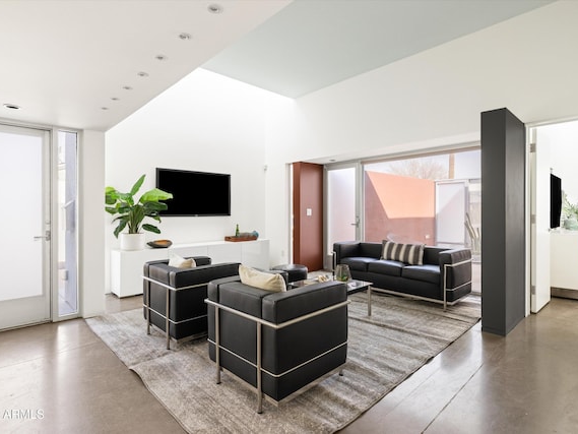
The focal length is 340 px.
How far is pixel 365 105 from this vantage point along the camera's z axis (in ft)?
18.3

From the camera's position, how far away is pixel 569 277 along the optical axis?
4.70m

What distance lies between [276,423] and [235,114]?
19.9 feet

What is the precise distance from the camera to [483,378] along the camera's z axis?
2540mm

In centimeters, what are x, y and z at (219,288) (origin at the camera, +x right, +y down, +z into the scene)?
(-51, 53, 251)

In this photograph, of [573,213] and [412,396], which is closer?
[412,396]

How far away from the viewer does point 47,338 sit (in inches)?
137

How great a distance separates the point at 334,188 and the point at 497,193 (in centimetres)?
399

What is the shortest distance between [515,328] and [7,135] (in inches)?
235

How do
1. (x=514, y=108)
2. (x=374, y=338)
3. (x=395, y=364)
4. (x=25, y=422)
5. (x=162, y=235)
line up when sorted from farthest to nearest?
(x=162, y=235), (x=514, y=108), (x=374, y=338), (x=395, y=364), (x=25, y=422)

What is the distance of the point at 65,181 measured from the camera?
4170 millimetres

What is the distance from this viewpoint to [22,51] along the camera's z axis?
2.23 meters

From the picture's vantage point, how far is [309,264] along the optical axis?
7105 millimetres

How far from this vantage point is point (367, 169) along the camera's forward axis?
6540 mm

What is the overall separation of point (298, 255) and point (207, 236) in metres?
1.87

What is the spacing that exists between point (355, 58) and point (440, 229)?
3.06 metres

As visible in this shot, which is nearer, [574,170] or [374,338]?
[374,338]

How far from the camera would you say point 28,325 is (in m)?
3.89

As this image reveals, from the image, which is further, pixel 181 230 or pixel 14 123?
pixel 181 230

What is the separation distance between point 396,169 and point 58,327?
18.2 feet

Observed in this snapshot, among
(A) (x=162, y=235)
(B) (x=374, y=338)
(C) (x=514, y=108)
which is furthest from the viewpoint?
(A) (x=162, y=235)

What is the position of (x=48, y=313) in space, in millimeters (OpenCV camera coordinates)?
(-2850, 1143, 4038)

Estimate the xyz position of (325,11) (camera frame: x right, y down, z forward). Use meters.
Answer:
(0.41, -2.29, 3.73)
